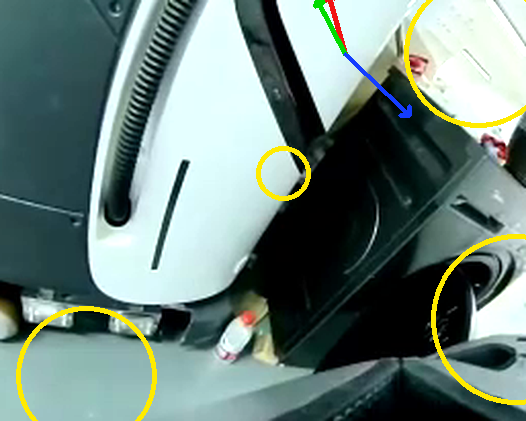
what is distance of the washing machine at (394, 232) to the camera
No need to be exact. 0.60 metres.
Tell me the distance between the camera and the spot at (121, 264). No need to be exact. 0.56 metres.
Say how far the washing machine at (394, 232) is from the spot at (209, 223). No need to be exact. 0.36 metres.
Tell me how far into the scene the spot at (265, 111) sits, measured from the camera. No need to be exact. 0.43 metres.
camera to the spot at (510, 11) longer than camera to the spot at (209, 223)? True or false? True.
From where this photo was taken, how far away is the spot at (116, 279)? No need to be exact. 0.58 metres.
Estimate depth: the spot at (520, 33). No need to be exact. 2.78 metres.
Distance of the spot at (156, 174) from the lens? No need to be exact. 0.46 metres.
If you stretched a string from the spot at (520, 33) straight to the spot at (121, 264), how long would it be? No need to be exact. 4.84 metres.
